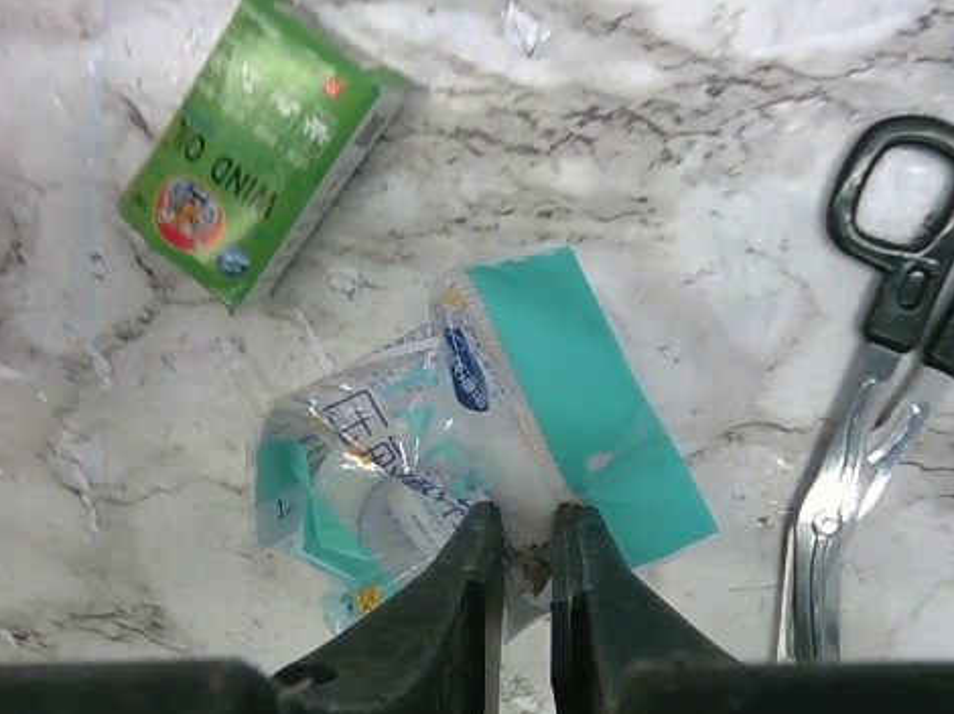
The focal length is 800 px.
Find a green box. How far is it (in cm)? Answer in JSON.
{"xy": [279, 118], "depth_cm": 15.7}
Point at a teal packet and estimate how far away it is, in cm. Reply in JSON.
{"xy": [510, 402], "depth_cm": 13.0}
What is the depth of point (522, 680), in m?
0.21
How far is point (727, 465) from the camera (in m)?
0.19
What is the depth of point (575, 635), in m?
0.09
